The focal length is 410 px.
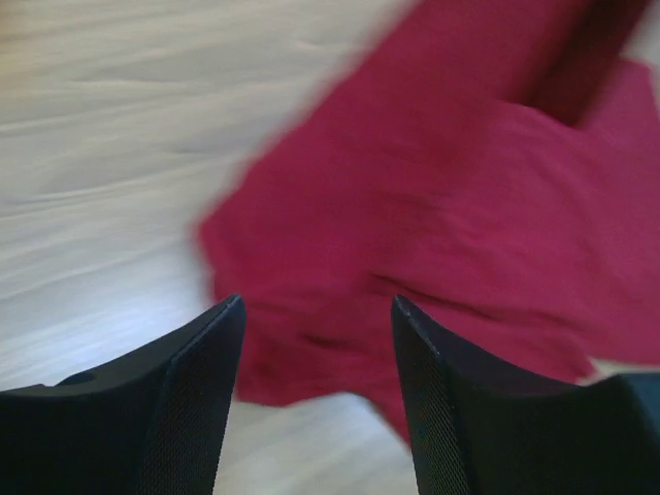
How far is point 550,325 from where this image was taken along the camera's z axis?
1.172 ft

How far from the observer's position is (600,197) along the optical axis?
1.339 feet

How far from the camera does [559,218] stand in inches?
15.30

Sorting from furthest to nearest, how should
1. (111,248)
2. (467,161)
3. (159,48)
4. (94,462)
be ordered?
(467,161) → (159,48) → (111,248) → (94,462)

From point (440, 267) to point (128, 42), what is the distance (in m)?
0.306

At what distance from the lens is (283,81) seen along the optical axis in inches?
13.38

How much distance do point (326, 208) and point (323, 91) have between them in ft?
0.359

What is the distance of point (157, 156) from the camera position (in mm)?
299

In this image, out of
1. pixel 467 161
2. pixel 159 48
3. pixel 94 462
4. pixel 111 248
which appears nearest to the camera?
pixel 94 462

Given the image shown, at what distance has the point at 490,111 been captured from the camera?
1.273 feet

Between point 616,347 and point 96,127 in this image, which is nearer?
point 96,127

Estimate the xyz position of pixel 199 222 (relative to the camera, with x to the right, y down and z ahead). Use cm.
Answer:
(-9.8, -2.2, 29.8)

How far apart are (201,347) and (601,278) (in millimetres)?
409

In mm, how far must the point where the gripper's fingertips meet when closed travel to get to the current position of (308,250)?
163

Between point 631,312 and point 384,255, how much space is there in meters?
0.261

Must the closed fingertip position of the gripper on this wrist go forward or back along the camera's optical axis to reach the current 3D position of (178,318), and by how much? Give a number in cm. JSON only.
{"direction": "forward", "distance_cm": 13.2}

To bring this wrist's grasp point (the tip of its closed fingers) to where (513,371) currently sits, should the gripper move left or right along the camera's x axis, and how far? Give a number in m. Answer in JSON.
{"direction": "right", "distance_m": 0.041}

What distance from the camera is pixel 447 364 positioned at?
3.24 inches

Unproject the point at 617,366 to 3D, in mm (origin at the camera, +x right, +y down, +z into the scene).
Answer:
(265, 106, 372)

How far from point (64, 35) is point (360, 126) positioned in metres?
0.235

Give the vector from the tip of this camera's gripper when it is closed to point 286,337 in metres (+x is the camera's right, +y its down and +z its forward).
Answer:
(-0.027, 0.043, 0.144)

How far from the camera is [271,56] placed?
34.2cm

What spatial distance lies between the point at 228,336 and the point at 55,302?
20.5cm

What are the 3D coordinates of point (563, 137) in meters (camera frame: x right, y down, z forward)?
(0.237, -0.118, 0.411)

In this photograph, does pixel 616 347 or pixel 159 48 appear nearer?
pixel 159 48

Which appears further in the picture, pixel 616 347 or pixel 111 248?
pixel 616 347

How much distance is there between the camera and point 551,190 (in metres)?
0.393
